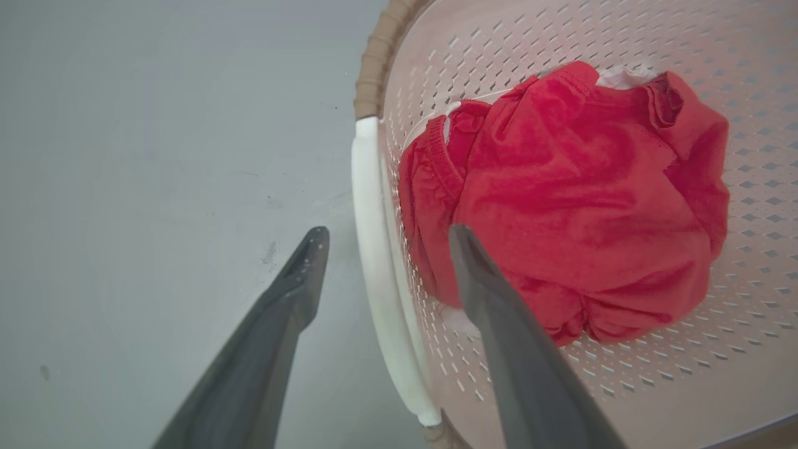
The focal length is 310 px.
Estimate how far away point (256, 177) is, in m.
0.283
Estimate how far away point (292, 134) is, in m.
0.280
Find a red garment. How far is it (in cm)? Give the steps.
Pixel: (575, 170)
Opposite edges: (563, 67), (565, 343)
Span in pixels = sqrt((565 - 563)^2 + (343 - 67)^2) = 276 px
Real span ≈ 21.2 cm
Distance from the camera = focal length * real span / span in pixels = 310 * 21.2 / 276 = 23.8 cm
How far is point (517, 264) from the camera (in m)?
0.220
